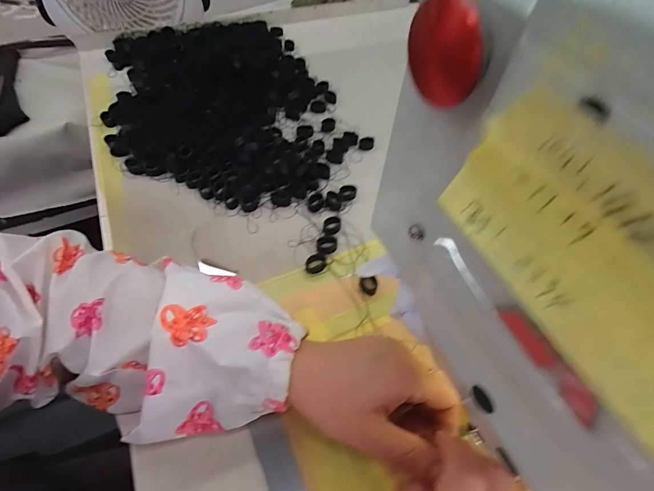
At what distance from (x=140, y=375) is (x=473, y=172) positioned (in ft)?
0.78

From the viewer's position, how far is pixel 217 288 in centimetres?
23.2

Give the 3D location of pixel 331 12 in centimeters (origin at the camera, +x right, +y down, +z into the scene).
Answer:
(0.9, -42.4, 64.5)

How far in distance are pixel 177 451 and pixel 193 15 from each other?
71.4cm

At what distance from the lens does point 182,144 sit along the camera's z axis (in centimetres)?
38.0

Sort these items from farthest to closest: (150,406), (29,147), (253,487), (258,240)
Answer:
(29,147) → (258,240) → (253,487) → (150,406)

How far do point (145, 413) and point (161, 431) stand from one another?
19 mm

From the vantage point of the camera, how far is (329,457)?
0.782 feet

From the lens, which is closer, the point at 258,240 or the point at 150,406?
the point at 150,406

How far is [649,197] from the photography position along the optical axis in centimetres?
6.2

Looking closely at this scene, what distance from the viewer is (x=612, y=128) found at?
0.213 ft

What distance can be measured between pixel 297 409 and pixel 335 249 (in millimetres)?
157

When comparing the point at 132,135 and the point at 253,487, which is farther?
the point at 132,135

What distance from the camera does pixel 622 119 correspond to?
6.3cm

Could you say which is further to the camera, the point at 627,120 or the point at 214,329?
the point at 214,329

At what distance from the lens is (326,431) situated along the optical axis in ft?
0.69

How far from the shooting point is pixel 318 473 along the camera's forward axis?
0.770ft

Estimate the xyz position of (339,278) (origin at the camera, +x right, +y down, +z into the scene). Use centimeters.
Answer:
(1.1, 3.0, 31.9)

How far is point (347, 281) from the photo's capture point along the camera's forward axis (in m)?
0.32

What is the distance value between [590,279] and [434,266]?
0.08 meters

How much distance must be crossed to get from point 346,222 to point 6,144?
0.56 metres

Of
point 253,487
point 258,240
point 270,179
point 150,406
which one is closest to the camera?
point 150,406

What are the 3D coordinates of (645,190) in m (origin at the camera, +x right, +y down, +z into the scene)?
(0.056, -0.010, 0.062)
